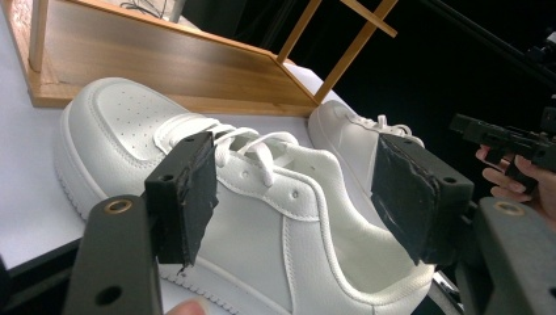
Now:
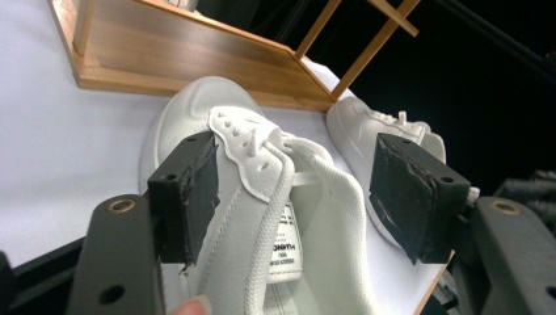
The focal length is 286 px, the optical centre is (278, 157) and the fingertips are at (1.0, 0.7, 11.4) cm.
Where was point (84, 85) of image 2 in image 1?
[40, 104]
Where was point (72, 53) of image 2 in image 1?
[28, 70]
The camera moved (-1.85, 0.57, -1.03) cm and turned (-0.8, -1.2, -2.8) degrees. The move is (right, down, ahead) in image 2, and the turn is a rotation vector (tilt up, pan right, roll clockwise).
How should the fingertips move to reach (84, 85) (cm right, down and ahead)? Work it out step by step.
In image 1: (40, 104)
Lens distortion: small
Corrected for the turn = (40, 104) rotated by (0.8, 1.2, 2.8) degrees = (52, 90)
Disparity in x = 52 - 84 = -32 px
Pixels from centre = 52 - 278 = -226 px
Depth = (focal length * move right - pixels from centre * move ahead) / disparity = (286 * (-1.85) - (-226) * (-1.03)) / (-32) = (-529.1 - 232.78) / (-32) = -761.88 / (-32) = 23.8 cm
Right of the camera ~ -16.3 cm
Down from the camera ~ -6.1 cm
Offset = (right, down, depth) - fingertips = (-16.3, -6.1, 23.8) - (1.0, 0.7, 11.4) = (-17.3, -6.8, 12.4) cm
If I closed now, would that point be between the fingertips? no
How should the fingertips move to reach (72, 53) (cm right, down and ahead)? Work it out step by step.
In image 1: (28, 70)
Lens distortion: small
Corrected for the turn = (28, 70) rotated by (0.8, 1.2, 2.8) degrees = (42, 55)
Disparity in x = 42 - 72 = -30 px
Pixels from centre = 42 - 278 = -236 px
Depth = (focal length * move right - pixels from centre * move ahead) / disparity = (286 * (-1.85) - (-236) * (-1.03)) / (-30) = (-529.1 - 243.08) / (-30) = -772.18 / (-30) = 25.7 cm
Right of the camera ~ -18.7 cm
Down from the camera ~ -9.5 cm
Offset = (right, down, depth) - fingertips = (-18.7, -9.5, 25.7) - (1.0, 0.7, 11.4) = (-19.7, -10.2, 14.3) cm
If I closed now, would that point be between the fingertips? no
